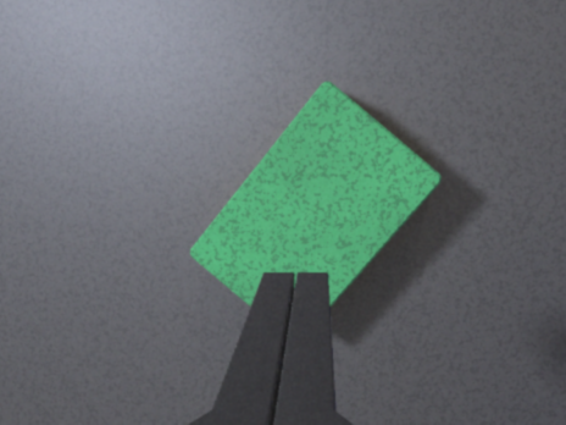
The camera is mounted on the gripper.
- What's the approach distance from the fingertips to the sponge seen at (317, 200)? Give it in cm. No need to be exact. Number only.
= 11
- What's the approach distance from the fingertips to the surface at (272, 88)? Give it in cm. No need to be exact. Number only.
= 16
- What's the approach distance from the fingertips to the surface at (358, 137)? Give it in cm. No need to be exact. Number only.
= 11
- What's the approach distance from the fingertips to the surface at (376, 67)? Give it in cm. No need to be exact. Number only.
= 15
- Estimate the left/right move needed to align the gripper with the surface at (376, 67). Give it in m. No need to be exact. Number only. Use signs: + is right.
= 0.03
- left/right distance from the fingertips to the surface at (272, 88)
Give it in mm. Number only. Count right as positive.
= -24
